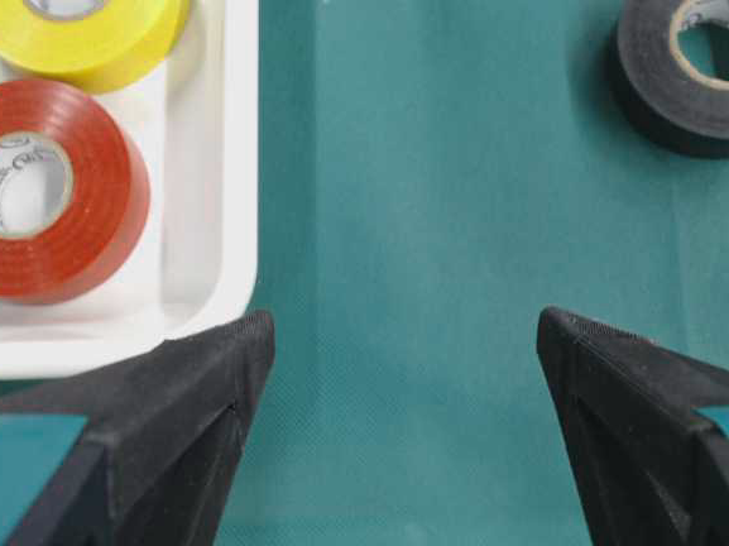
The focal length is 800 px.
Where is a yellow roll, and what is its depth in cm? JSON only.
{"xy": [96, 44], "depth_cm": 27.1}
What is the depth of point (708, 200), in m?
0.27
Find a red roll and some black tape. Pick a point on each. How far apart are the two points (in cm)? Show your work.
Red roll: pixel (65, 176), depth ≈ 28.0 cm
Black tape: pixel (682, 113), depth ≈ 25.8 cm
Offset in the image plane ≈ 20.8 cm
Depth offset = 28.0 - 25.8 = 2.2 cm
Straight-line distance = √(offset in the image plane² + depth offset²) = √(20.8² + 2.2²) = 20.9 cm
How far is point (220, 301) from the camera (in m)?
0.23
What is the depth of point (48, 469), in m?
0.09
